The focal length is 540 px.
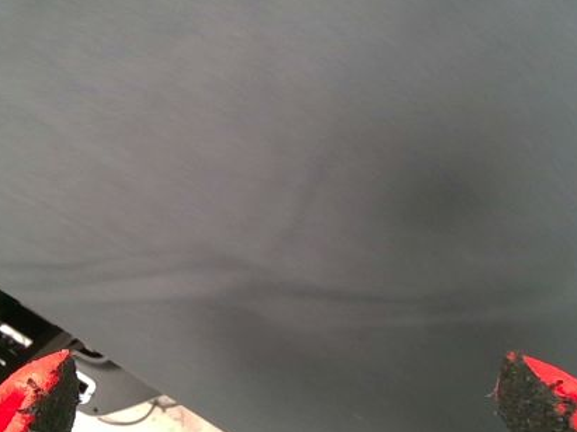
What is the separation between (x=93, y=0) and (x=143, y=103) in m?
0.032

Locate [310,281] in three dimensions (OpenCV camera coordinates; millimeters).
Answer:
(7, 21, 174)

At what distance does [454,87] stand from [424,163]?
22 mm

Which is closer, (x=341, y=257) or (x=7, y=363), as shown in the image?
(x=341, y=257)

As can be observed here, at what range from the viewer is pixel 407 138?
0.516 feet

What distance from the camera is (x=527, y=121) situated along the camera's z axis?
153 millimetres

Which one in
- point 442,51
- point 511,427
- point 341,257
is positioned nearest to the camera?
point 511,427

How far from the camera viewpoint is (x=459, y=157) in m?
0.158

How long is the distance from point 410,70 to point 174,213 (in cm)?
8.2

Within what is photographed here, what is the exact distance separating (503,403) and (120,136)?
128 mm

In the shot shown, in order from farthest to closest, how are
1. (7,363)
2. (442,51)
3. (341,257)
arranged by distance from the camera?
(7,363), (341,257), (442,51)

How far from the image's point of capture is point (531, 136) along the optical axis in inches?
6.05

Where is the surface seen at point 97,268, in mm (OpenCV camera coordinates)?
(-66, 18, 182)

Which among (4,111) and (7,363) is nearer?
(4,111)

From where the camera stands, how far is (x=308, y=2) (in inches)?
5.87

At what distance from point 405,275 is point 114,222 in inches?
3.74

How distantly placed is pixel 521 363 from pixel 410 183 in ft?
0.253

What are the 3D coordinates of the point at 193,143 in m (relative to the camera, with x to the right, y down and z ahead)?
(-0.029, -0.022, 0.165)

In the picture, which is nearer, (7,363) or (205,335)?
(205,335)

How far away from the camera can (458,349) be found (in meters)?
0.176

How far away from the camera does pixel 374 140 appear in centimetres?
15.8

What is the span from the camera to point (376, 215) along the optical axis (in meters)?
0.165

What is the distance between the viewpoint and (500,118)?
0.502 feet
